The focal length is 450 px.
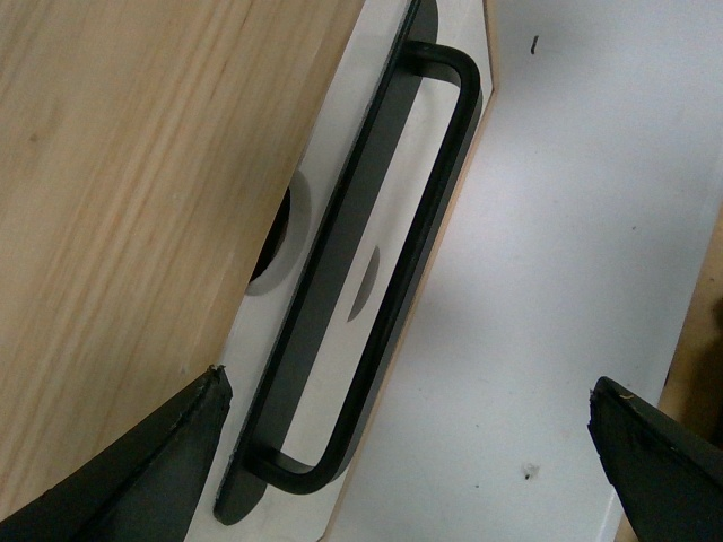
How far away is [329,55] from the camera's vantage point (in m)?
0.119

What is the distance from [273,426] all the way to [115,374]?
0.057 metres

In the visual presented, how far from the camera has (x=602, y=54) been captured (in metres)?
0.306

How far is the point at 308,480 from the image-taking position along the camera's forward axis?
14.8 cm

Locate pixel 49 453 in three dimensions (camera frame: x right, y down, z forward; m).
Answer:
(-0.087, 0.049, 0.124)

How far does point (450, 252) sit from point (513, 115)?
107mm

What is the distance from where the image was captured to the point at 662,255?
27.1 cm

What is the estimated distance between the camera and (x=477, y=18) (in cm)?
22.8

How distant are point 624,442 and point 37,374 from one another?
0.153 meters

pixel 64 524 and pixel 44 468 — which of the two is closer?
pixel 64 524

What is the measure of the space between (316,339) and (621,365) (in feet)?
0.662

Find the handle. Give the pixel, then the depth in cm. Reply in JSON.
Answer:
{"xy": [446, 169], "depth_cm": 15.7}

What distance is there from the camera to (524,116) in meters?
0.315

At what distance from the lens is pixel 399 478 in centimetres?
29.8

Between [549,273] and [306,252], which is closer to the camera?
[306,252]

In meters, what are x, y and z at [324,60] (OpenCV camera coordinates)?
(-0.010, -0.057, 0.118)

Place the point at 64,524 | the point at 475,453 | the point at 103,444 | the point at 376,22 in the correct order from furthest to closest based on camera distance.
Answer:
1. the point at 475,453
2. the point at 376,22
3. the point at 103,444
4. the point at 64,524

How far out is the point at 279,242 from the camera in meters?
0.143
